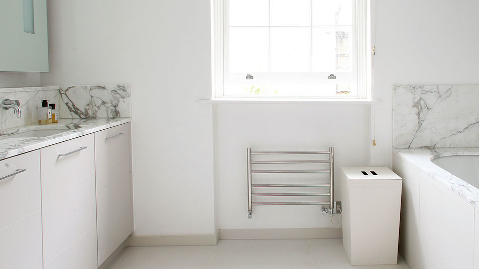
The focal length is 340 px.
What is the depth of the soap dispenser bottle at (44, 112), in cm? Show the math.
Opposite edges: (43, 99), (43, 124)
Real size ~ 14.8 cm
Size in pixels = 124 - 99 = 25 px
Depth = focal length * real size / size in pixels = 340 * 14.8 / 25 = 201.3 cm
